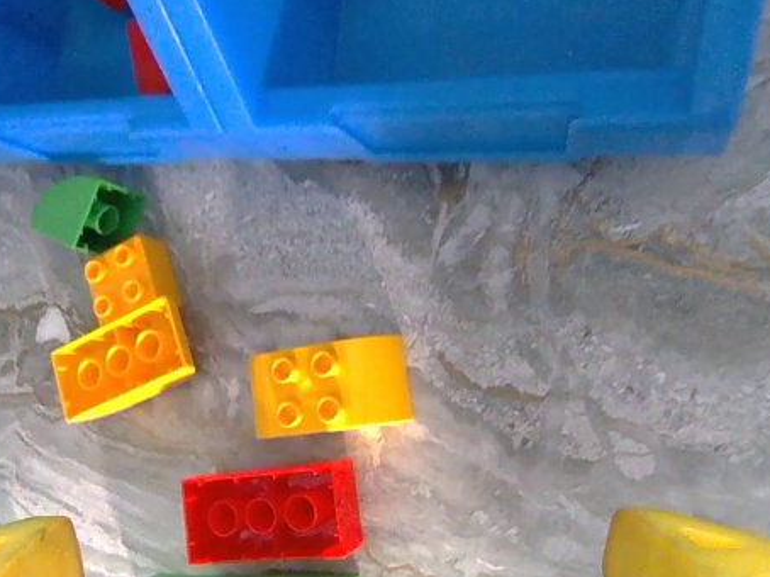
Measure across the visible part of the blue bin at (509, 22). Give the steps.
Physical size ~ 16.2 cm
Edges: (139, 22), (757, 22)
Size in pixels = 757 - 139 = 618 px
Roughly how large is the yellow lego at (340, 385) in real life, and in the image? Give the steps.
Physical size ~ 5.9 cm
Edges: (252, 395), (407, 378)
Size in pixels = sqrt((407 - 252)**2 + (395 - 378)**2) = 156 px
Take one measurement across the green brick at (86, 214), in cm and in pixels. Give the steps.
Physical size ~ 3.1 cm
Edges: (74, 249), (99, 180)
Size in pixels = sqrt((99 - 74)**2 + (249 - 180)**2) = 73 px
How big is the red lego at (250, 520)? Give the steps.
Physical size ~ 6.7 cm
Edges: (185, 528), (358, 507)
Size in pixels = sqrt((358 - 185)**2 + (528 - 507)**2) = 174 px
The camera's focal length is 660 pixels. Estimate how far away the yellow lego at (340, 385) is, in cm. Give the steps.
Distance from the camera = focal length * physical size / size in pixels = 660 * 5.9 / 156 = 25.0 cm
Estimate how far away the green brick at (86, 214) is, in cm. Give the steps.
Distance from the camera = focal length * physical size / size in pixels = 660 * 3.1 / 73 = 28.0 cm
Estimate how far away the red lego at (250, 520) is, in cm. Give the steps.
Distance from the camera = focal length * physical size / size in pixels = 660 * 6.7 / 174 = 25.4 cm
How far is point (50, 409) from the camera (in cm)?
31.1
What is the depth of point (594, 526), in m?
0.22
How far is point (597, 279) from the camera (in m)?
0.23
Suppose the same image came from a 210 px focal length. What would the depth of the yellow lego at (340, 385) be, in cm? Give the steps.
Distance from the camera = focal length * physical size / size in pixels = 210 * 5.9 / 156 = 7.9 cm
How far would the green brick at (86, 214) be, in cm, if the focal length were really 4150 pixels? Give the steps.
Distance from the camera = focal length * physical size / size in pixels = 4150 * 3.1 / 73 = 176.2 cm
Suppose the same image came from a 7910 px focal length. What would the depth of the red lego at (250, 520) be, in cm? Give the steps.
Distance from the camera = focal length * physical size / size in pixels = 7910 * 6.7 / 174 = 304.6 cm
